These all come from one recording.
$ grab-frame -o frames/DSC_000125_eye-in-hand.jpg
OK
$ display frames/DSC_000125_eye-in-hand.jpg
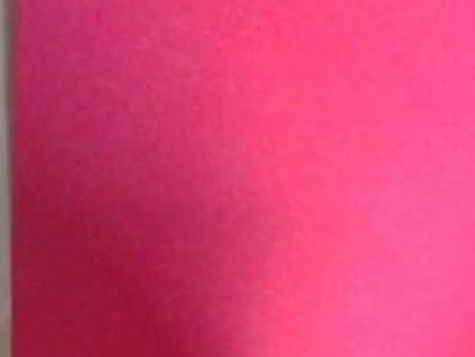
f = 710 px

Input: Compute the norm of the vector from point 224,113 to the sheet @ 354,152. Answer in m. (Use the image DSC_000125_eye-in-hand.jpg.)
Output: 0.021m
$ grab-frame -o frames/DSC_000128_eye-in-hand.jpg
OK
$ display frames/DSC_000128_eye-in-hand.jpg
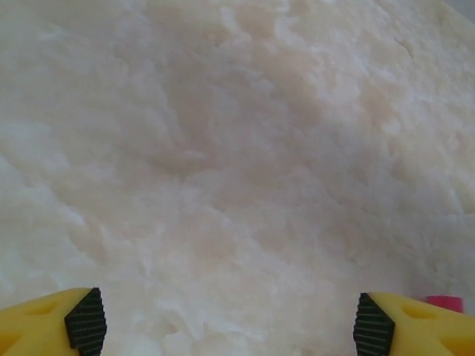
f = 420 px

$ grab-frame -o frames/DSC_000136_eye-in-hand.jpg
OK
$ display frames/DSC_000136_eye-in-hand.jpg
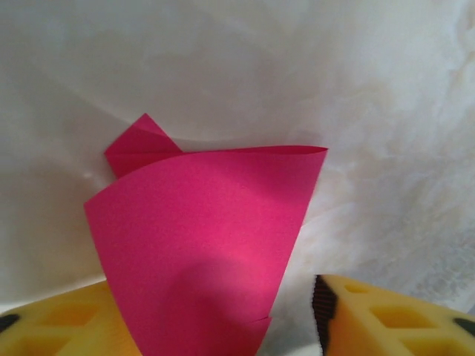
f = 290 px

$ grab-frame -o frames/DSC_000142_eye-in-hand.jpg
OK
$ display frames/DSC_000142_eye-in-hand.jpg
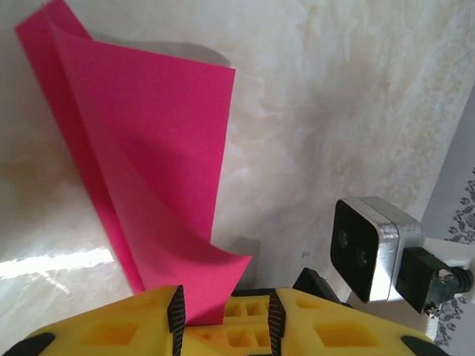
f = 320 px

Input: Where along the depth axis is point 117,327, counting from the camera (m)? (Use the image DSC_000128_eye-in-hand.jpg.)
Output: 0.224m
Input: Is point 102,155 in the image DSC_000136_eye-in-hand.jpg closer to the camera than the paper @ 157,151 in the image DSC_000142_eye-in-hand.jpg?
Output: Yes
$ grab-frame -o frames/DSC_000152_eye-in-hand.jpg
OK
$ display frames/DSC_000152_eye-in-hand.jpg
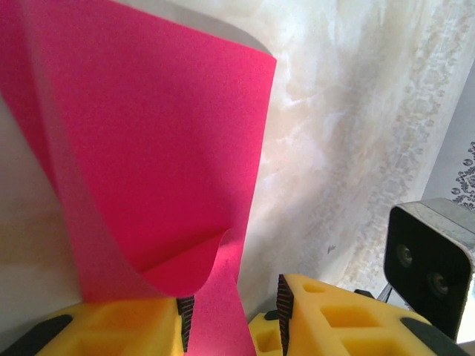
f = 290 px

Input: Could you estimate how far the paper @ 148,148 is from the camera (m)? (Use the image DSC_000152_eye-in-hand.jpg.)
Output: 0.069m
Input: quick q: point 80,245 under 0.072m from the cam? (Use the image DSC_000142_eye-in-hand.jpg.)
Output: No
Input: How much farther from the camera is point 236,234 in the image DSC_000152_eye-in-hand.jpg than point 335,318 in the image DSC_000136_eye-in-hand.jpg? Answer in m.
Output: 0.034m
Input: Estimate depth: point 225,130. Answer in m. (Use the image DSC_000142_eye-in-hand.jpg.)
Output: 0.132m
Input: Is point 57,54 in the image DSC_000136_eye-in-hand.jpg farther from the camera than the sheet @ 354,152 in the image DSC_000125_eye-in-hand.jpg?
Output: No
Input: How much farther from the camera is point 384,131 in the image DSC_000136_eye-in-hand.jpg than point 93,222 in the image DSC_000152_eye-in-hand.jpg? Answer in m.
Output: 0.066m
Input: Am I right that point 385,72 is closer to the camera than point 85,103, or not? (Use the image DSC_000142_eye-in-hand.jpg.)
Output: No
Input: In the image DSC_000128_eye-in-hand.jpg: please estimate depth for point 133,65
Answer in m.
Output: 0.274m
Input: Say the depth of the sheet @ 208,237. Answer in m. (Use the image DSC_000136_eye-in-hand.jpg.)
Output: 0.093m
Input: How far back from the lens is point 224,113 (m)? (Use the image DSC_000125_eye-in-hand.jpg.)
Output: 0.077m
